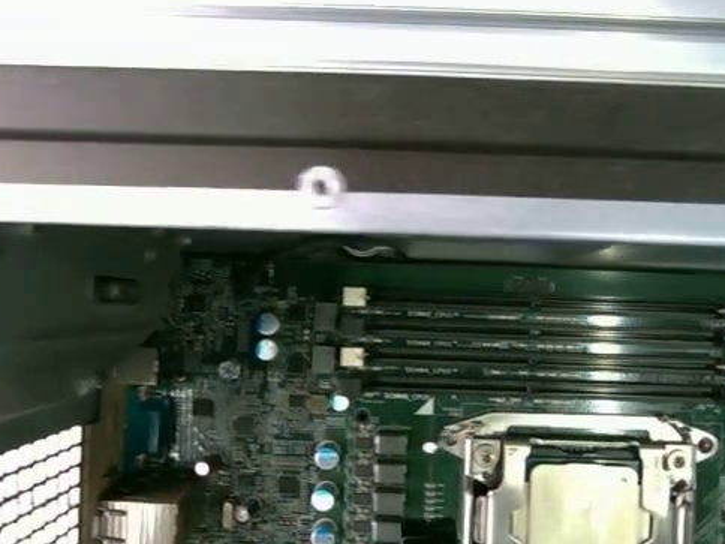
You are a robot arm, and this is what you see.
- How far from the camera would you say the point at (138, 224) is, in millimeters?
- It's roughly 71 millimeters from the lens.
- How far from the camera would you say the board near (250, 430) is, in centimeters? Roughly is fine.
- 22 centimeters.
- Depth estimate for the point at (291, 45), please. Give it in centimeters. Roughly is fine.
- About 25 centimeters.
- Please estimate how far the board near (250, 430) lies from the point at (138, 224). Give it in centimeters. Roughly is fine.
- The distance is about 16 centimeters.
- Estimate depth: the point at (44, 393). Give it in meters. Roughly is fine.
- About 0.13 meters from the camera.
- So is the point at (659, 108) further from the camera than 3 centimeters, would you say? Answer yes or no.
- Yes.
